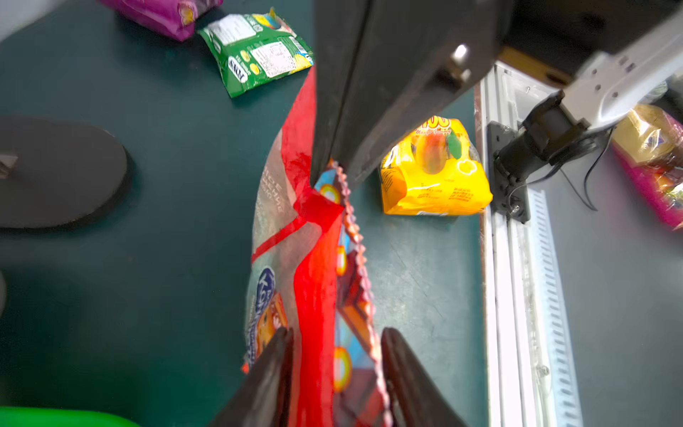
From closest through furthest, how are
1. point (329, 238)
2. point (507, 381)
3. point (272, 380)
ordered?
point (272, 380), point (329, 238), point (507, 381)

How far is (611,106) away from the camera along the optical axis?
0.29 m

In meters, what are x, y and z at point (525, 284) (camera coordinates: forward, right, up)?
(0.367, 0.288, -0.111)

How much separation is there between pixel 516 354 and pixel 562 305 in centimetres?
12.5

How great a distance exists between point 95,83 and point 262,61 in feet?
0.71

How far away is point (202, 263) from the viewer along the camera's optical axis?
0.26m

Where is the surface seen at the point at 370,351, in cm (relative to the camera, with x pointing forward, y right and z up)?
(6.2, 0.9, -3.5)

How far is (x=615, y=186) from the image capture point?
52.9cm

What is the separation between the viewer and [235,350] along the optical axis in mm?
241

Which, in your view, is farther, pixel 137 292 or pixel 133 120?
pixel 133 120

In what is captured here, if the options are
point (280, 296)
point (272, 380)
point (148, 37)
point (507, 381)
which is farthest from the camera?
point (148, 37)

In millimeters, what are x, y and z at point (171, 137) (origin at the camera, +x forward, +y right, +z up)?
(309, -215, 84)

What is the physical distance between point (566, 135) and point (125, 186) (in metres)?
0.57

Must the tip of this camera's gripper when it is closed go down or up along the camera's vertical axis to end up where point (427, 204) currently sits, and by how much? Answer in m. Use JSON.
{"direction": "up", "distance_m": 0.054}

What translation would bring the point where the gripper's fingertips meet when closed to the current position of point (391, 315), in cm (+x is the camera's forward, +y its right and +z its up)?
(20.1, 6.6, -7.5)

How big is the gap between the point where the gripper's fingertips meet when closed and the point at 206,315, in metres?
0.21

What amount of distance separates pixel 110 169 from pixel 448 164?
402 mm

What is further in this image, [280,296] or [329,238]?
[280,296]

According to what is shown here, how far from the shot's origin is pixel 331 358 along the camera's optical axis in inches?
2.80

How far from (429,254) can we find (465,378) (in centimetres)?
14.4

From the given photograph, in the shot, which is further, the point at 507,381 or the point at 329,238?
the point at 507,381

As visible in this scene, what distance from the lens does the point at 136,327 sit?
227 millimetres

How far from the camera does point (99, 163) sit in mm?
259

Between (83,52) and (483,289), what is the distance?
2.081 ft

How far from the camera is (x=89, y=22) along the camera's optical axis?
341 millimetres

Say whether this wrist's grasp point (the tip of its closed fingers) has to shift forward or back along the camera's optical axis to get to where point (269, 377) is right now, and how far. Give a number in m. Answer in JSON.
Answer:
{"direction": "back", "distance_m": 0.032}

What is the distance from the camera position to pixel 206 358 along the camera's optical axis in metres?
0.23
